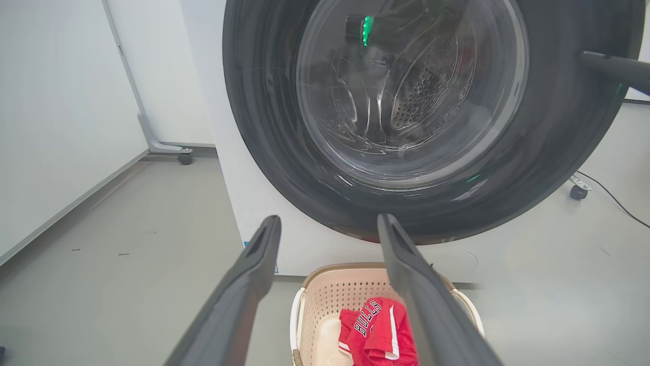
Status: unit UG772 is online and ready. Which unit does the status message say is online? UG772
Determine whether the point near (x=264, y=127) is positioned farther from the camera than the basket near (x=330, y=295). No.
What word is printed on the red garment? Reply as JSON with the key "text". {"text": "BULLS"}
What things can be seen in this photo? A front-loading washing machine, a basket with red clothing in it, two gripper fingers, white panels on casters and a grey floor are in view.
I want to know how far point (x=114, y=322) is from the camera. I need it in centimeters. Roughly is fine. About 48 cm.
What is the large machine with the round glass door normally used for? Washing clothes
